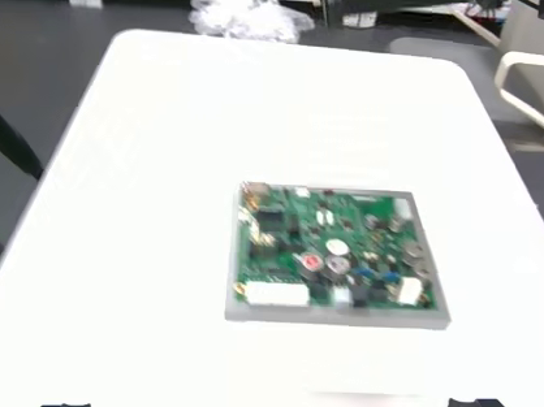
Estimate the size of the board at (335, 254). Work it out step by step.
Real size ≈ 18.9 cm
Opposite edges: (233, 249), (432, 259)
Apparent size = √((432 − 233)² + (259 − 249)²) = 199 px
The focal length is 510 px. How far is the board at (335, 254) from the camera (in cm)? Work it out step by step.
Distance from the camera = focal length × real size ÷ apparent size = 510 × 18.9 ÷ 199 = 48.4 cm
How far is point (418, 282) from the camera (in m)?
0.452
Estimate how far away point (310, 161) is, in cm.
81.0
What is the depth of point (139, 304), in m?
0.583
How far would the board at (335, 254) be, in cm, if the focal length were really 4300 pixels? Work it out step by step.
Distance from the camera = focal length × real size ÷ apparent size = 4300 × 18.9 ÷ 199 = 408.4 cm
